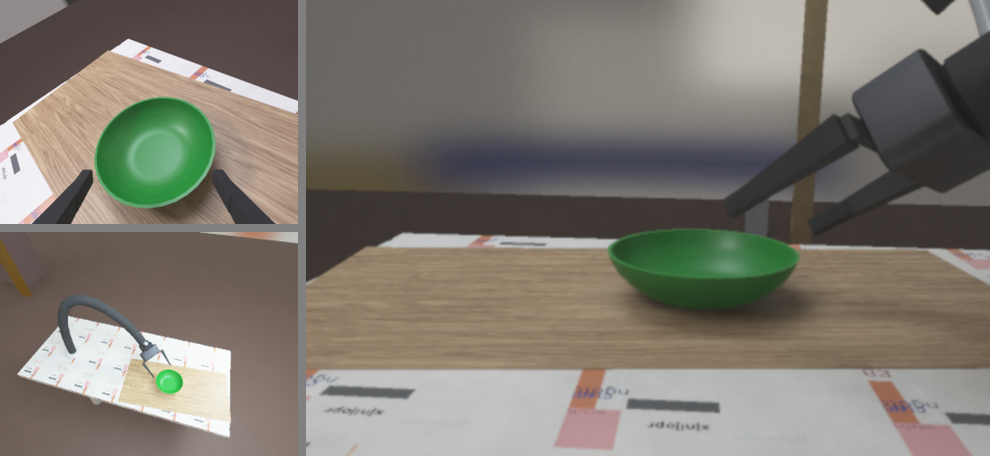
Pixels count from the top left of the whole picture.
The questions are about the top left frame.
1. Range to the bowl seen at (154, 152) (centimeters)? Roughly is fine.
Around 25 centimeters
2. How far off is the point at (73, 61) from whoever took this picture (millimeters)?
Around 2144 millimeters
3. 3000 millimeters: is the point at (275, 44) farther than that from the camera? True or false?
False
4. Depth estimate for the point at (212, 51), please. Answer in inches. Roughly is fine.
Around 60 inches
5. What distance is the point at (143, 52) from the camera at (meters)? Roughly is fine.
Around 0.43 meters
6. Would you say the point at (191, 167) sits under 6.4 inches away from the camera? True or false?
False
